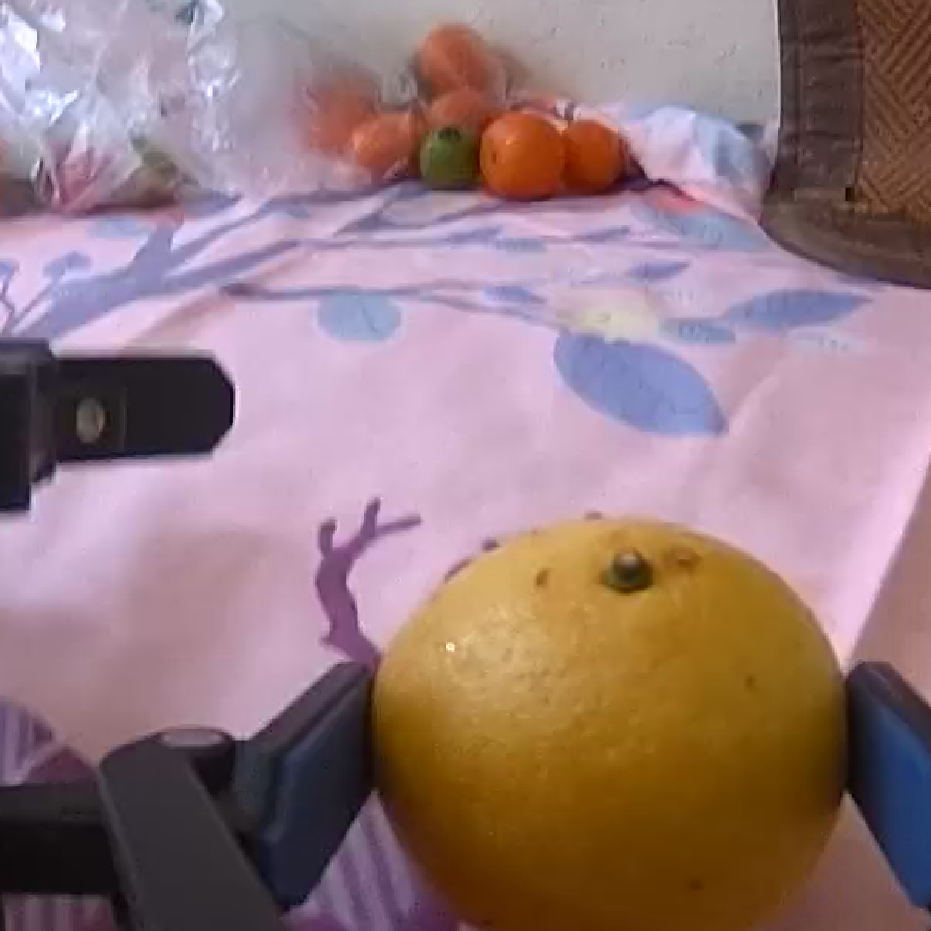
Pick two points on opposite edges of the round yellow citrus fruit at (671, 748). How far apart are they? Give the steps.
Real size ≈ 5.3 cm
Endpoints: (372, 748), (845, 748)
Size in the image = 845 - 372 = 473 px
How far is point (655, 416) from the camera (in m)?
0.294
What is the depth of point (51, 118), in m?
0.465
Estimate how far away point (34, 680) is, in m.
0.204
